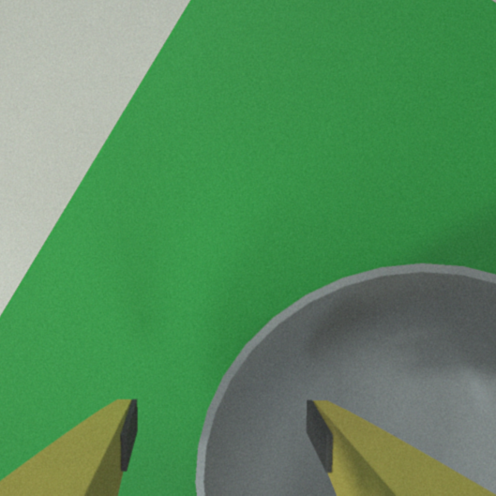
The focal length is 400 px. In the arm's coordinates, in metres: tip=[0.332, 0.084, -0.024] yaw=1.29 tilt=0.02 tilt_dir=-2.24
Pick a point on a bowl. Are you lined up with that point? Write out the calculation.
Bowl: at (385, 369)
Going straight down, the gripper lands at: (221, 414)
Error right in the picture ≈ 0.075 m
Error up in the picture ≈ 0.009 m
Picture right, in the arm's axes = (cos(yaw), sin(yaw)) = (cos(1.29), sin(1.29)) = (0.277, 0.961)
Picture up, in the arm's axes = (-sin(yaw), cos(yaw)) = (-0.961, 0.277)
Move = error right × picture right + error up × picture up = 0.075 × (0.277, 0.961) + 0.009 × (-0.961, 0.277) = (0.012, 0.075) m
Goal = tip + move = (0.332, 0.084) + (0.012, 0.075) = (0.344, 0.159) m
Distance to move = √(0.012² + 0.075²) = 0.076 m
Lined up (within 0.02 m)? 0.076 ≥ 0.02, so no
